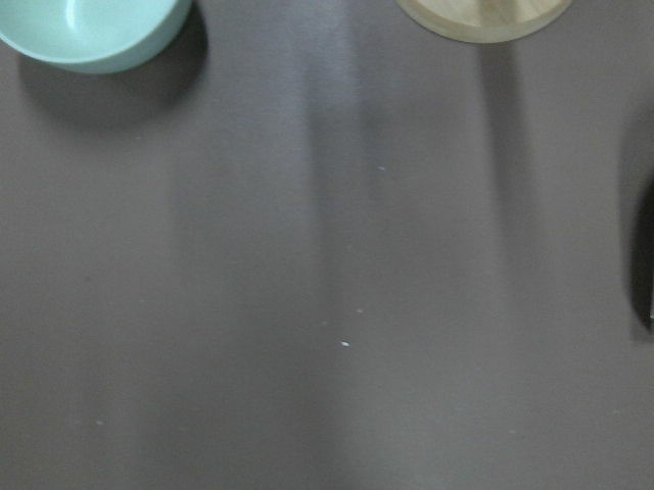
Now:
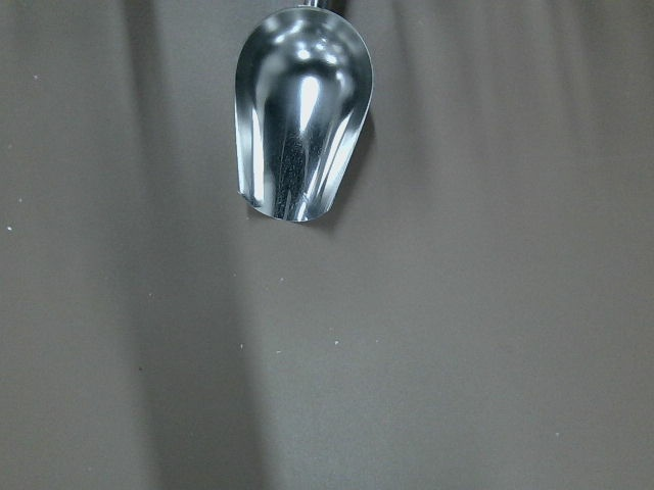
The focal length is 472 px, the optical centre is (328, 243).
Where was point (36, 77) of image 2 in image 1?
[384, 169]
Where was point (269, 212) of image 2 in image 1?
out of view
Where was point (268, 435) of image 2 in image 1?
out of view
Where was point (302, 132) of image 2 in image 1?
out of view
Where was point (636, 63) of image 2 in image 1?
out of view
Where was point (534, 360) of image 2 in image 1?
out of view
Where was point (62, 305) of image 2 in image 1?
[412, 441]
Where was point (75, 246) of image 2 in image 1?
[428, 369]
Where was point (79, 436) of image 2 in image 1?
out of view
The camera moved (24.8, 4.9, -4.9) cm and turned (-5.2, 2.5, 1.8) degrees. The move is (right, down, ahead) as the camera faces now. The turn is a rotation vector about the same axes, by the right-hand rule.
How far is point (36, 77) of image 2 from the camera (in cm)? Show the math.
Match in image 1: (384, 169)
Lens distortion: small
With the camera's turn undone = (384, 169) rotated by (5.2, -2.5, -1.8) degrees = (361, 123)
Shift in x = 361 − 36 = 325 px
Pixels from centre = 361 − 328 = 33 px
Depth = (focal length × move right − pixels from centre × move ahead) ÷ shift = (472 × 24.8 − 33 × (-4.9)) ÷ 325 = (11705.6 − (-161.7)) ÷ 325 = 11867.3 ÷ 325 = 36.5 cm
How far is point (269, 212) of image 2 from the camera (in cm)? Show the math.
Match in image 1: out of view, so can't triangulate
Depth by eye ≈ 35.2 cm
